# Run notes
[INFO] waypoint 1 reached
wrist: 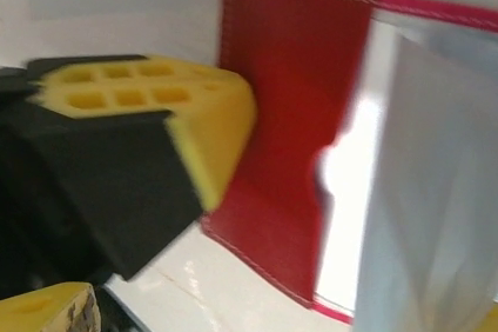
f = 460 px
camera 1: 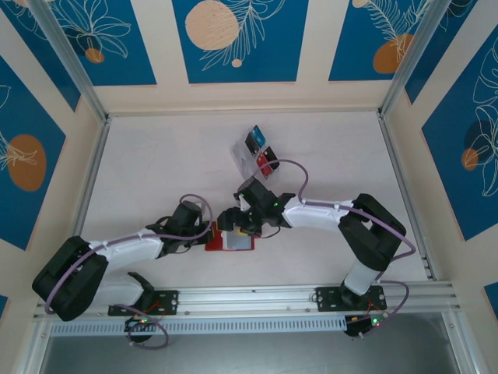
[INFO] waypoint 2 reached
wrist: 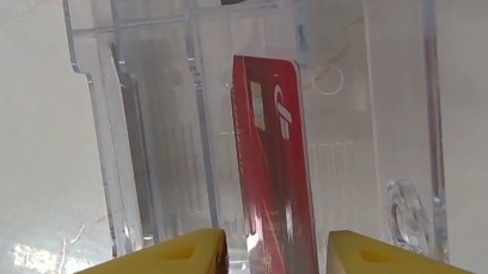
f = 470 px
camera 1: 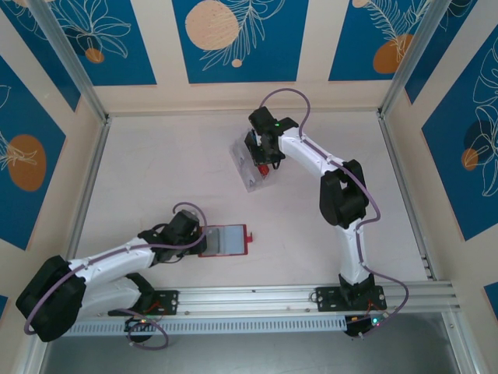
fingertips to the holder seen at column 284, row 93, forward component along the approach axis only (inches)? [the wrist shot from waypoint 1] 2.7 inches
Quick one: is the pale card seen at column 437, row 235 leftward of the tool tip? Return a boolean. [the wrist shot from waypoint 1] False
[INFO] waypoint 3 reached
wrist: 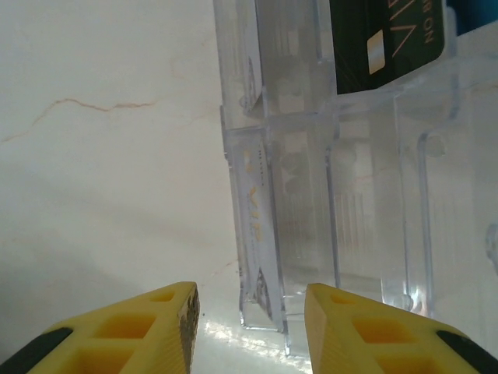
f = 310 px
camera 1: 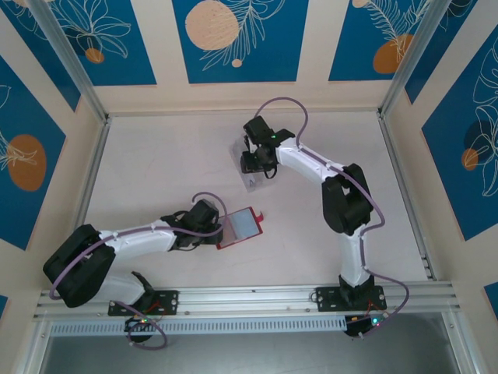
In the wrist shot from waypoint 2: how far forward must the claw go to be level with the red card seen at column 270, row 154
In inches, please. 0.6 inches
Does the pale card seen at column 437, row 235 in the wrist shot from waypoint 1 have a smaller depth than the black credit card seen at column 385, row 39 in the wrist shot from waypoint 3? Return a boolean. False
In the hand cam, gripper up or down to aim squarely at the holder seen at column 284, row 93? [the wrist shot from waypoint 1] Up
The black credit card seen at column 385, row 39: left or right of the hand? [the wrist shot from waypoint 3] Right
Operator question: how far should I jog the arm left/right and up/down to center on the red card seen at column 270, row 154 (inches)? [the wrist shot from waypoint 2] Left: 0.1 inches and up: 0.5 inches
